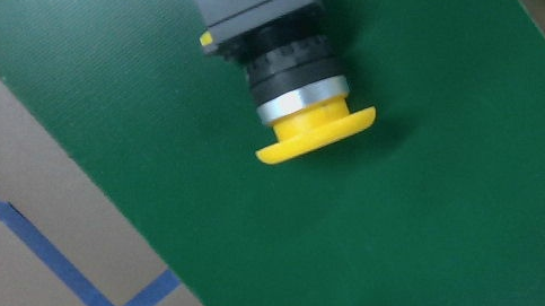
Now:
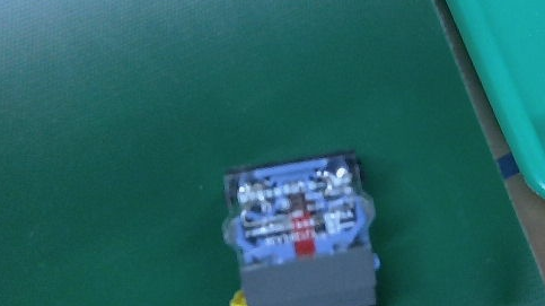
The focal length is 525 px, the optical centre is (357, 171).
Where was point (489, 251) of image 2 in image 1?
[494, 28]
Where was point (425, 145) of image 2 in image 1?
out of view
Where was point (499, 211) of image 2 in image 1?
out of view
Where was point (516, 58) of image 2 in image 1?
out of view
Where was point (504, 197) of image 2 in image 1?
out of view
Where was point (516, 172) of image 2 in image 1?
out of view
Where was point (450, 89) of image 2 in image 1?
out of view
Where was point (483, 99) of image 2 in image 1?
out of view
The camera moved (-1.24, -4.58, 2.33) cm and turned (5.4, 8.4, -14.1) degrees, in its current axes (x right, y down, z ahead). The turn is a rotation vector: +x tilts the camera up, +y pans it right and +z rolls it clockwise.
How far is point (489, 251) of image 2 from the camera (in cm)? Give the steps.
Match in image 1: (494, 28)
Lens distortion: small
With the camera's turn undone = (494, 28) rotated by (-5.4, -8.4, 14.1) degrees = (436, 109)
Shift in y = 109 − 251 = -142 px
Pixels from centre = 109 − 171 = -62 px
Depth = (focal length × move down − pixels from centre × move ahead) / shift = (525 × (-4.58) − (-62) × 2.33) / (-142) = (-2404.5 − (-144.46)) / (-142) = -2260.04 / (-142) = 15.9 cm
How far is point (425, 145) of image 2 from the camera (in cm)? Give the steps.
Match in image 1: out of view, so can't triangulate
Estimated depth ≈ 15.4 cm
